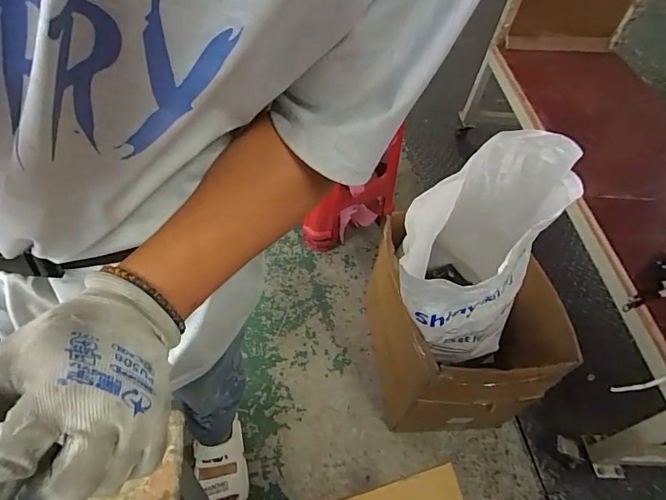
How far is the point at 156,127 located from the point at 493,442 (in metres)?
1.274

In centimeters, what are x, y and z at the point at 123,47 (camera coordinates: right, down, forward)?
(-9.4, -8.9, 18.4)

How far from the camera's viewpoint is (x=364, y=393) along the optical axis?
1.221 m

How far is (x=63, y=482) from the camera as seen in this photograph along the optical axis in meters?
0.175

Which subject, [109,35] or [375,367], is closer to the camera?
[109,35]

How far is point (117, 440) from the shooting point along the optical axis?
0.197m

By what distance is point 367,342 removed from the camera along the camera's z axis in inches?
52.17

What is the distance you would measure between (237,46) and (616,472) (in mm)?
1314

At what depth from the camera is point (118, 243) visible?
0.930 ft

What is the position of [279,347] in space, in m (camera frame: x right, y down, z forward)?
(-0.167, 0.303, 1.272)

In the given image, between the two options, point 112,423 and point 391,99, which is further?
point 391,99

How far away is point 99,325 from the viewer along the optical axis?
22.1 centimetres

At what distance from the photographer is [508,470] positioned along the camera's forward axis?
114.5 cm

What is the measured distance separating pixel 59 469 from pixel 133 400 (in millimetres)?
42

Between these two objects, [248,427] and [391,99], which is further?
[248,427]

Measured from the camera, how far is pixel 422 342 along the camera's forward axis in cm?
89.5

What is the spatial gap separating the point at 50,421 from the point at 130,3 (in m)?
0.187

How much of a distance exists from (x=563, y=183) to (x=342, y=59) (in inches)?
25.11

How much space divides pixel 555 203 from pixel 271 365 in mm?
850

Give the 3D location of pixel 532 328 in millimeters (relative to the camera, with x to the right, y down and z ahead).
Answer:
(493, 200, 1071)

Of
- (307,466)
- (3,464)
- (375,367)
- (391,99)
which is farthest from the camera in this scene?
(375,367)

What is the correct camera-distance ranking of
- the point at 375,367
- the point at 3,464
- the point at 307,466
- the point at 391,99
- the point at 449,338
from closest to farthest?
the point at 3,464 → the point at 391,99 → the point at 449,338 → the point at 307,466 → the point at 375,367

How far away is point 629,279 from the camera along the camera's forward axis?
0.993 meters
